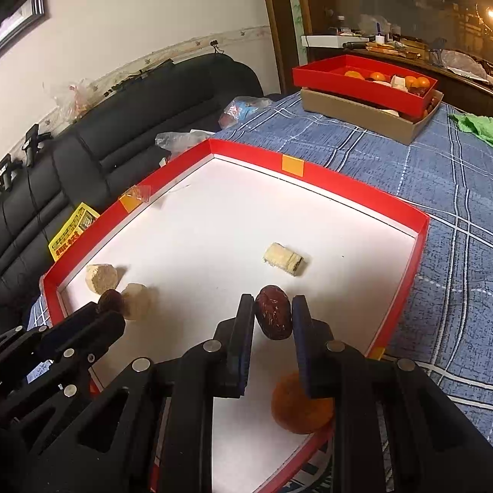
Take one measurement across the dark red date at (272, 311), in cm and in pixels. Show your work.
Real size ≈ 3.0 cm
Endpoints: (271, 285), (275, 340)
Size in the image = √((275 − 271)² + (340 − 285)²) = 55 px
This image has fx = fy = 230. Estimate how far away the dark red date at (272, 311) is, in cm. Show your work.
Depth = focal length × real size / size in the image = 230 × 3.0 / 55 = 12.5 cm
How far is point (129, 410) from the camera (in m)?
0.045
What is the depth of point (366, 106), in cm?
27.7
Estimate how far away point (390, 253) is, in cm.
16.4
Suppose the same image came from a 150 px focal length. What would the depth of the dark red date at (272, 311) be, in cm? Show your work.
Depth = focal length × real size / size in the image = 150 × 3.0 / 55 = 8.2 cm
